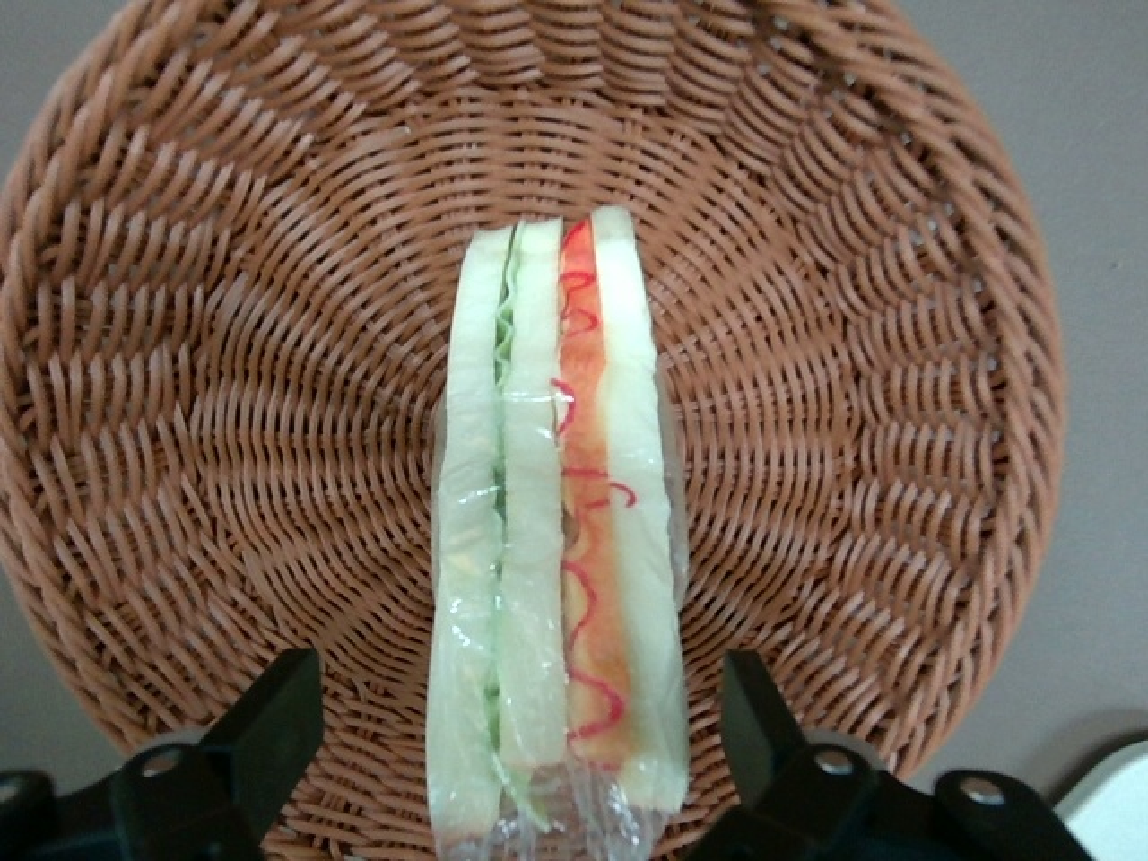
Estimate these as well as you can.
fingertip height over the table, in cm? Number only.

8.7

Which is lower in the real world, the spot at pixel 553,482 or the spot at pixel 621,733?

spot at pixel 553,482

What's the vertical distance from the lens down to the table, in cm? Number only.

23.7

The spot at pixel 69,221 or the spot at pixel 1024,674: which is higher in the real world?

spot at pixel 69,221

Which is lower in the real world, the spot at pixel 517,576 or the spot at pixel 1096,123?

spot at pixel 1096,123

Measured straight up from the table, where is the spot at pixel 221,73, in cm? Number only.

4.2

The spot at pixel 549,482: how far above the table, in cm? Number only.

10.0

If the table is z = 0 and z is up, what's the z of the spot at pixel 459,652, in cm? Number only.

11.7

